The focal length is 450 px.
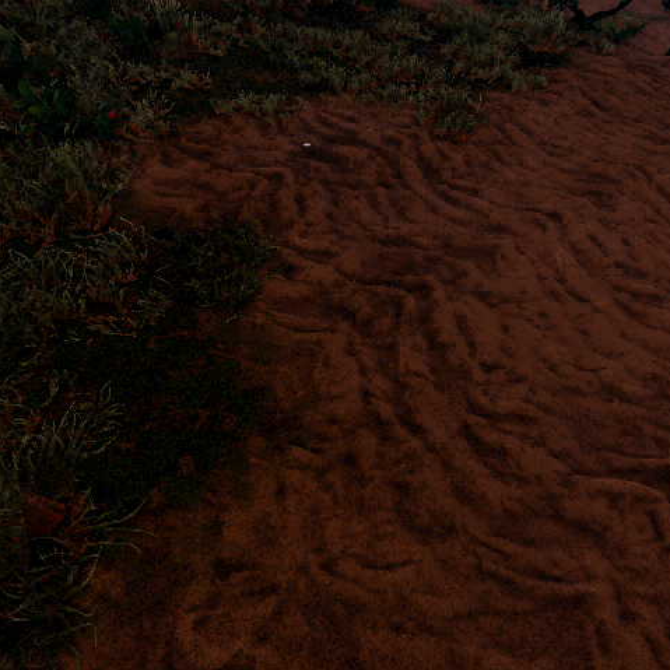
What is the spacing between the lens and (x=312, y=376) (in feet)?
6.59

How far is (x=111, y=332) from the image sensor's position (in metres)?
2.05

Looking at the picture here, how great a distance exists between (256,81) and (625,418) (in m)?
4.21

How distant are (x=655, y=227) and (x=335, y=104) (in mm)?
2817

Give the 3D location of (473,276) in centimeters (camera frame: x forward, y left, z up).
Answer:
(257, -81, 34)

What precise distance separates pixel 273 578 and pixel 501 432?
1.06 m

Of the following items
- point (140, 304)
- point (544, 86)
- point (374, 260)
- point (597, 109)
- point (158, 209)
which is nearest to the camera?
point (140, 304)

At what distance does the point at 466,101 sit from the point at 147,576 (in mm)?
4339

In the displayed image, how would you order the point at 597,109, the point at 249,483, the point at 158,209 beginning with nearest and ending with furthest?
the point at 249,483, the point at 158,209, the point at 597,109

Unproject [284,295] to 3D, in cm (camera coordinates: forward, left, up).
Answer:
(234, 25, 20)

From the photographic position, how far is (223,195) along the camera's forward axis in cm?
295

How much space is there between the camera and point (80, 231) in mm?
2532

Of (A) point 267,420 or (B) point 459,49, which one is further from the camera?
(B) point 459,49

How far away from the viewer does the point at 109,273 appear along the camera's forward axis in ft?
7.43

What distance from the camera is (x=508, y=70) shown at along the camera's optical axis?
16.6 ft

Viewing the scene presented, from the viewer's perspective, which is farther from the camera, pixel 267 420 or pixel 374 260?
pixel 374 260

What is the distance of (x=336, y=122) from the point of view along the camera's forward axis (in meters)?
3.85

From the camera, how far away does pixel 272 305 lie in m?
2.29

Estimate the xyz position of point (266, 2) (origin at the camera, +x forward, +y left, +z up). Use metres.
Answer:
(5.58, 0.83, 4.11)

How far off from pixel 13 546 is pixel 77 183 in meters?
1.94

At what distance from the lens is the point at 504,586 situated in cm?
146

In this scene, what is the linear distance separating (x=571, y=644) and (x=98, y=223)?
9.39 ft

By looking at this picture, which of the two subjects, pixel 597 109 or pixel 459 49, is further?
pixel 459 49
